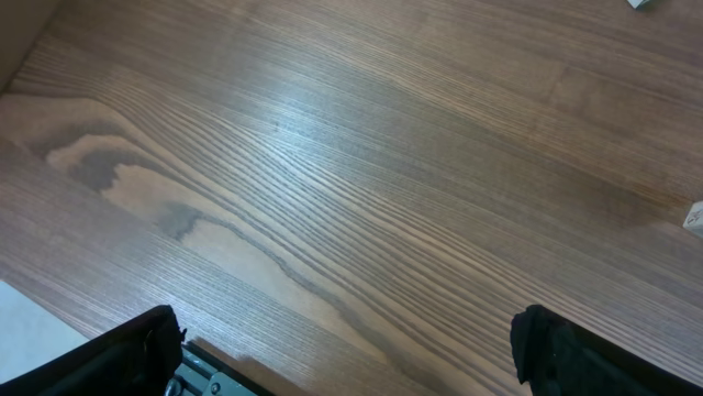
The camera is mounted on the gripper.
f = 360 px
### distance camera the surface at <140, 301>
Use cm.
The surface at <140, 301> sits about 40.1 centimetres away.

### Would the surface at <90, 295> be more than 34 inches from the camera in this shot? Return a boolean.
False

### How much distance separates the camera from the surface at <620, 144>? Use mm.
I'd say 371 millimetres.

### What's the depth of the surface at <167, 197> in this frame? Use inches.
Around 16.6 inches.

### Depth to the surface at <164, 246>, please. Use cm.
41.0 centimetres, roughly.

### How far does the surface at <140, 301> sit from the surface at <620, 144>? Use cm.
I'd say 55.1 centimetres.

